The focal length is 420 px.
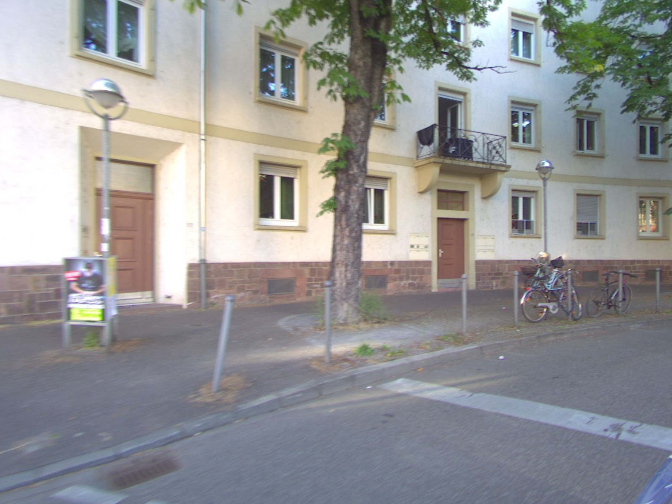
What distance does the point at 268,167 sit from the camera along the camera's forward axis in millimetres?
10679

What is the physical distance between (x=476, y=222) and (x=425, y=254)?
2.36 meters

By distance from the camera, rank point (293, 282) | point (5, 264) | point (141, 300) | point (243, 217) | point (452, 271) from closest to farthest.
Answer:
point (5, 264) < point (141, 300) < point (243, 217) < point (293, 282) < point (452, 271)

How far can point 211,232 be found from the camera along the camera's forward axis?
31.7 ft

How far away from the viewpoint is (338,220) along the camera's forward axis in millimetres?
7528

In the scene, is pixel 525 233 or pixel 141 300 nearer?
pixel 141 300

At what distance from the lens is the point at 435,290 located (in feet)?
43.4

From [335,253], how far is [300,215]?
373 cm

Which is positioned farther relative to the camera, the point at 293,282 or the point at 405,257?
the point at 405,257

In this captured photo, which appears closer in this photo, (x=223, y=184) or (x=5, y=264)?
(x=5, y=264)

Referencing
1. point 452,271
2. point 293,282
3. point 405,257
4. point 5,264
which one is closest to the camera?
point 5,264

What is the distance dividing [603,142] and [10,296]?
18580 mm

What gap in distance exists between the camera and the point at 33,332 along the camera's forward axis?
6.81 meters

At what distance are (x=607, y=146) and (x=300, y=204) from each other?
12.5 meters

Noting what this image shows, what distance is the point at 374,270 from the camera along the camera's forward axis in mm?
12195

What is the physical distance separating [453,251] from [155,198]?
9144 millimetres

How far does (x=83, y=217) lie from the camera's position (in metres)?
8.17

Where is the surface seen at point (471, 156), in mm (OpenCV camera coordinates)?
(4154, -2820, 12873)

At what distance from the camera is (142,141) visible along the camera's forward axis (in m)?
8.89

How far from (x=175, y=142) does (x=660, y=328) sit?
416 inches

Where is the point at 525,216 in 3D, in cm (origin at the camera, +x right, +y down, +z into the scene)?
(680, -125, 1503)

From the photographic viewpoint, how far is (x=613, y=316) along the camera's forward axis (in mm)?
8952

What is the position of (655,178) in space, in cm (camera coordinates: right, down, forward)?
(1254, -275, 1632)
